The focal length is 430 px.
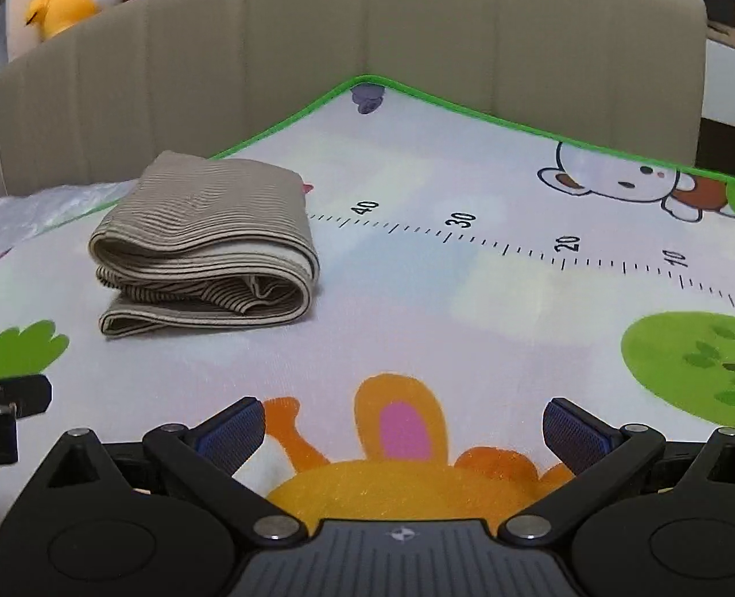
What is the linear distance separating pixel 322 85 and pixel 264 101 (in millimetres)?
91

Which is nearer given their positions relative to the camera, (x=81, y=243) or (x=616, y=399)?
(x=616, y=399)

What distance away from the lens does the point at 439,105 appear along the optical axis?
0.527 meters

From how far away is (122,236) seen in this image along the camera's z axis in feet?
0.794

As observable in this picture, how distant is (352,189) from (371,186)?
2.1cm

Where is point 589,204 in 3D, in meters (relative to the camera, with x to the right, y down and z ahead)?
(0.228, -0.099, 0.397)

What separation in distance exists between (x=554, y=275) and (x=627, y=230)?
4.84 inches

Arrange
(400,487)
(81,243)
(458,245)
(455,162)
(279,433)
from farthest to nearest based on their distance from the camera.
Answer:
(455,162), (81,243), (458,245), (279,433), (400,487)

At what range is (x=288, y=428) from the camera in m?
0.200

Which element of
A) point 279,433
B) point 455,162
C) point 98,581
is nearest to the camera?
point 98,581

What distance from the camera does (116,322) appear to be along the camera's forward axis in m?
0.271

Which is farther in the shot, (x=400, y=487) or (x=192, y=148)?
(x=192, y=148)

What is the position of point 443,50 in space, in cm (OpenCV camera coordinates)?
(9.6, -33.2, 50.0)

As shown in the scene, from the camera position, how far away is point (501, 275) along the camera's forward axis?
0.297 metres

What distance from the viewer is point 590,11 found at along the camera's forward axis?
16.75 inches

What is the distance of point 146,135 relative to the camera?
62.2 centimetres

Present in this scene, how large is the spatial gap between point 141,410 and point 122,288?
113mm

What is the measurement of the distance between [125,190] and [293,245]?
1.505ft

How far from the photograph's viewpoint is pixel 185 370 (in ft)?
0.790

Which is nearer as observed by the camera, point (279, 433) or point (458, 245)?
point (279, 433)

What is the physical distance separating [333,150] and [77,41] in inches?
23.03

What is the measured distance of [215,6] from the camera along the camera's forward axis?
512 mm

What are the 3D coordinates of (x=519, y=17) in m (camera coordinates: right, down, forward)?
(0.194, -0.375, 0.456)
